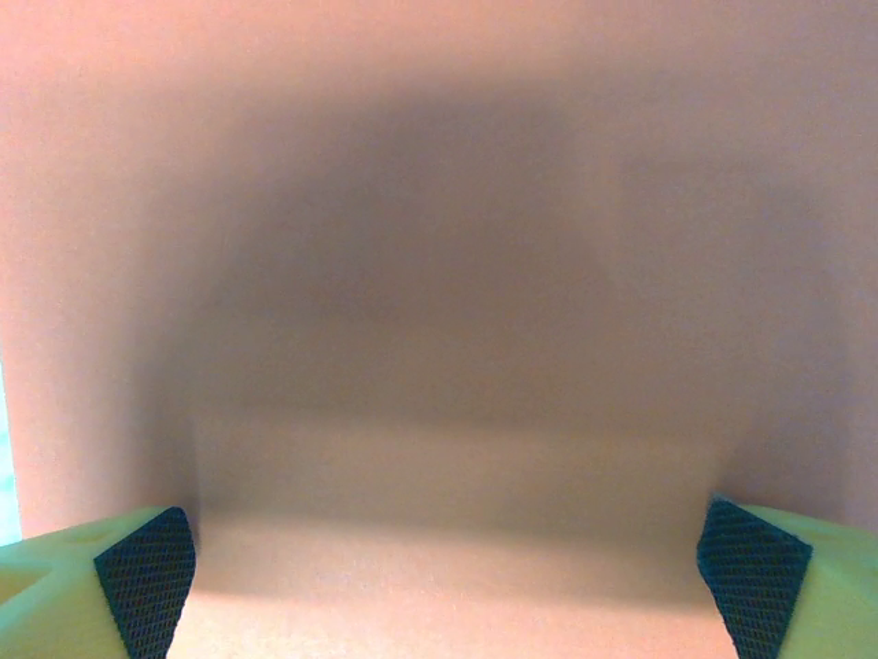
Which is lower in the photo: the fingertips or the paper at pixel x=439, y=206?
the fingertips
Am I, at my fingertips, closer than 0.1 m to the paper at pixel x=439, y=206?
yes
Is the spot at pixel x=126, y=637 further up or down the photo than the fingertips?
down
